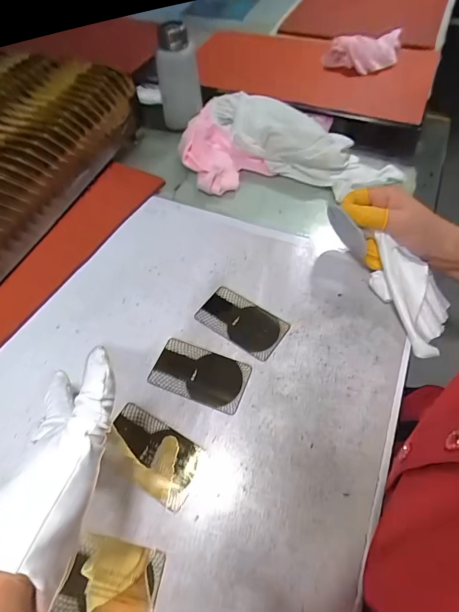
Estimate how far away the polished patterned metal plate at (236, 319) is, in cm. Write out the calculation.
Edges: (207, 299), (278, 344)
Actual span: about 8.4 cm
Apparent span = sqrt((278 - 207)^2 + (344 - 299)^2) = 84 px
Focal length: about 340 px
Depth = focal length * actual span / apparent span = 340 * 8.4 / 84 = 34.0 cm
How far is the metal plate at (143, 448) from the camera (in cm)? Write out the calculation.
Edges: (111, 426), (192, 481)
Actual span: about 7.9 cm
Apparent span = sqrt((192 - 111)^2 + (481 - 426)^2) = 98 px
Depth = focal length * actual span / apparent span = 340 * 7.9 / 98 = 27.4 cm
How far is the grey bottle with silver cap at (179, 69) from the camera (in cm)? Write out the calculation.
Edges: (170, 21), (185, 129)
Actual span: about 15.7 cm
Apparent span = sqrt((185 - 170)^2 + (129 - 21)^2) = 109 px
Depth = focal length * actual span / apparent span = 340 * 15.7 / 109 = 49.0 cm
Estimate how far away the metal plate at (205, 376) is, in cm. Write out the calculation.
Edges: (157, 359), (243, 392)
Actual span: about 8.5 cm
Apparent span = sqrt((243 - 157)^2 + (392 - 359)^2) = 92 px
Depth = focal length * actual span / apparent span = 340 * 8.5 / 92 = 31.4 cm
